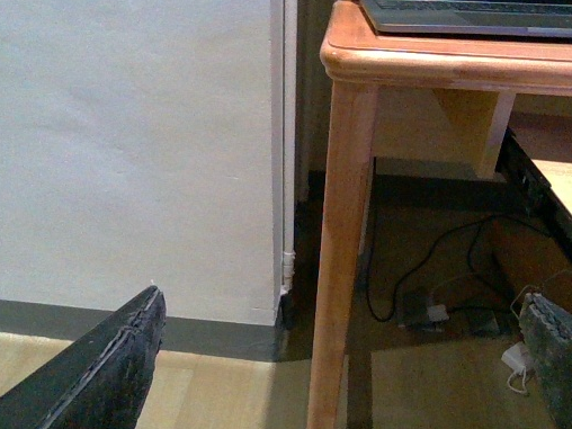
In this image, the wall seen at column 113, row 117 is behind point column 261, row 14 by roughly ten centimetres.
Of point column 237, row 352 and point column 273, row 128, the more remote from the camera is point column 237, row 352.
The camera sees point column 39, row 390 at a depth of seven centimetres.
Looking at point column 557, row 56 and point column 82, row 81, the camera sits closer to point column 557, row 56.
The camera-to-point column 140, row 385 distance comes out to nine centimetres.
